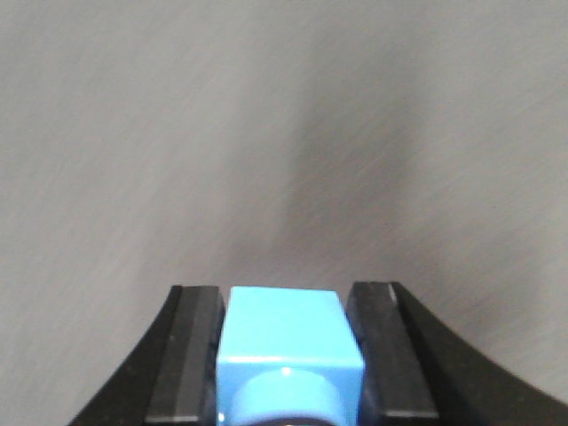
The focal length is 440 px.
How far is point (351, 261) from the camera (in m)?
0.20
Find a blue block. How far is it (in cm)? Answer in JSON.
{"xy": [287, 331], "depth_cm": 9.3}
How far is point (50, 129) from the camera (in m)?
0.21
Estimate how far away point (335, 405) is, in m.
0.08
